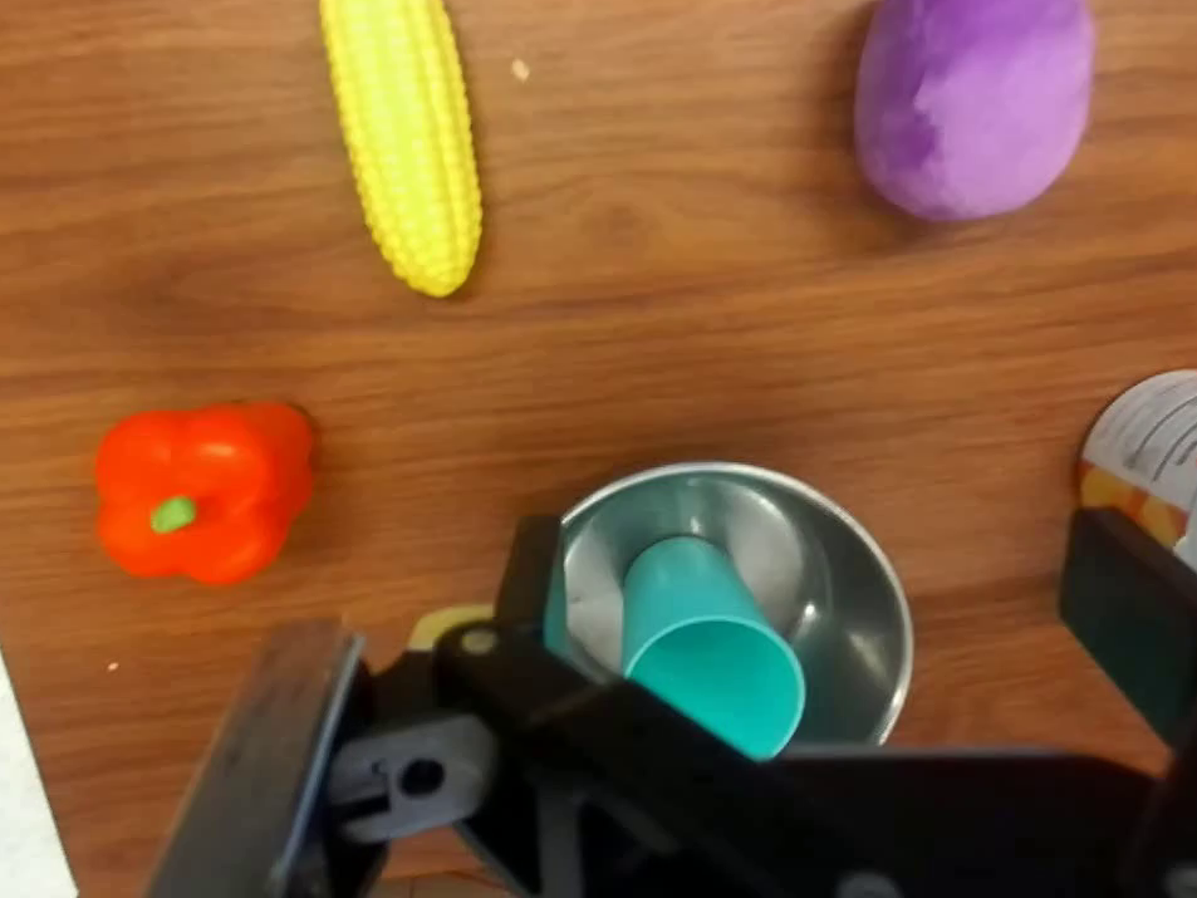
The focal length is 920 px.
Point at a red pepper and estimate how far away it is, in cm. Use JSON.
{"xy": [204, 472], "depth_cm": 22.8}
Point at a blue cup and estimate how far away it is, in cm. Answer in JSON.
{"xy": [706, 654], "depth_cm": 26.9}
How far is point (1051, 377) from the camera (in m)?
0.30
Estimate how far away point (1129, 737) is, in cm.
34.1
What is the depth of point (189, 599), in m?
0.30
